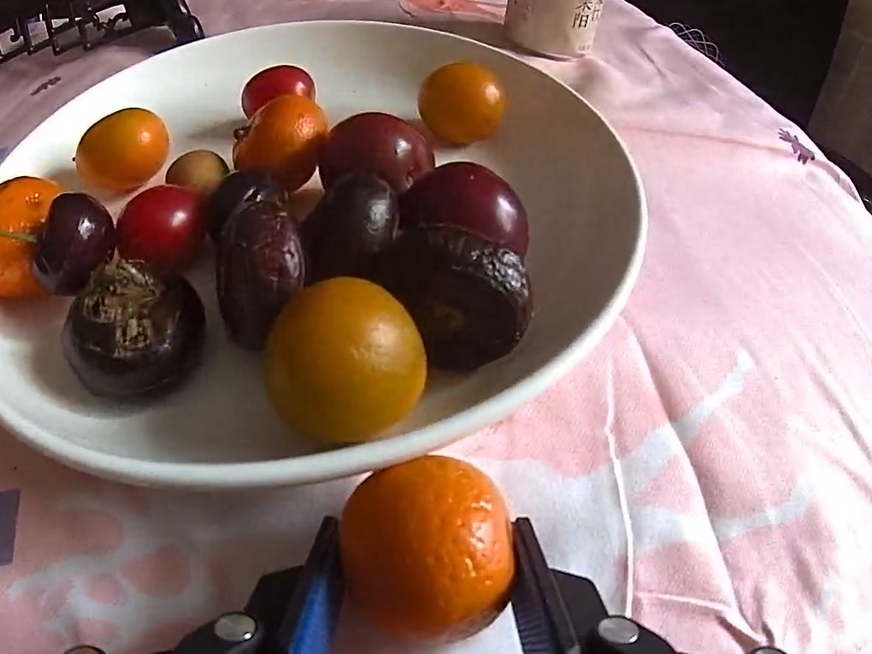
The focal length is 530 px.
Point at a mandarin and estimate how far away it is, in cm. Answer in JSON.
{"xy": [427, 545], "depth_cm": 9.3}
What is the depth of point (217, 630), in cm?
7.5
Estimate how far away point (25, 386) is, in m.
0.116
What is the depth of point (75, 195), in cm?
12.3
